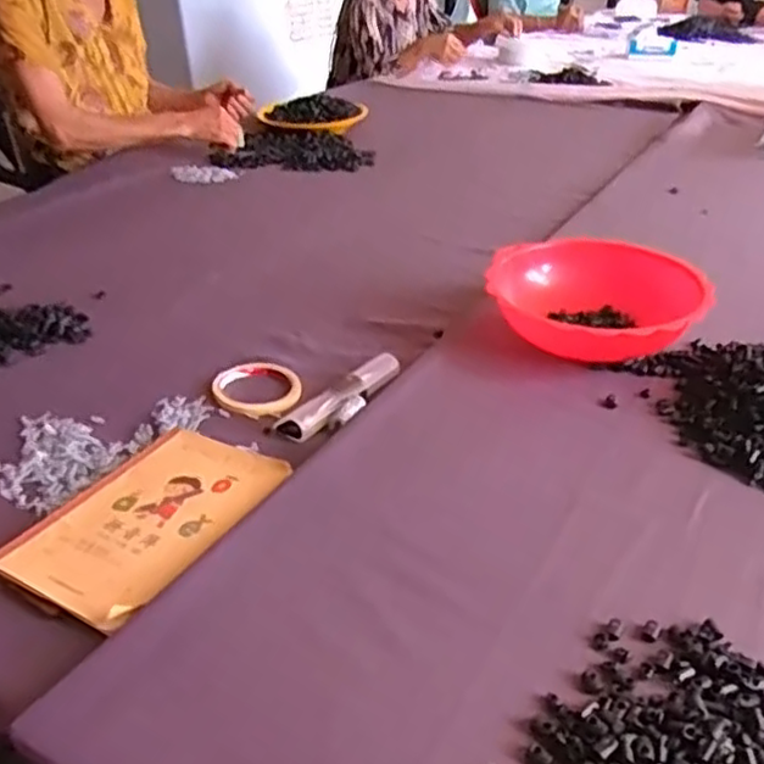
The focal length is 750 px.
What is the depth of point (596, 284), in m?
0.851
